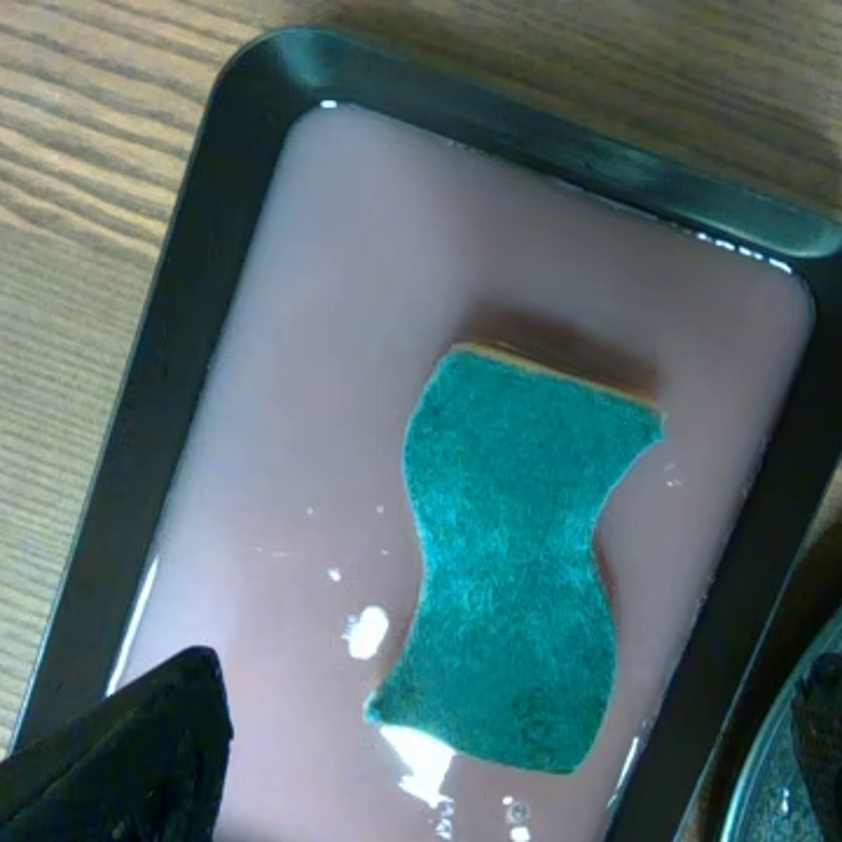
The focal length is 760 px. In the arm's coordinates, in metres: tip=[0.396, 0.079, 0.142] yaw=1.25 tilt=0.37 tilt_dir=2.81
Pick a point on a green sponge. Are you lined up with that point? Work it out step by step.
Green sponge: pixel (525, 443)
Going straight down, the gripper lands at: (508, 506)
Gap right in the picture ≈ 0.004 m
Gap up in the picture ≈ 0.018 m
Picture right, in the arm's axes = (cos(yaw), sin(yaw)) = (cos(1.25), sin(1.25)) = (0.315, 0.949)
Picture up, in the arm's axes = (-sin(yaw), cos(yaw)) = (-0.949, 0.315)
Move = gap right * picture right + gap up * picture up = 0.004 * (0.315, 0.949) + 0.018 * (-0.949, 0.315) = (-0.016, 0.009) m
Goal = tip + move = (0.396, 0.079) + (-0.016, 0.009) = (0.380, 0.088) m
Length of the move = sqrt((-0.016)^2 + 0.009^2) = 0.018 m
Lined up (within 0.02 m)? 0.018 < 0.02, so yes
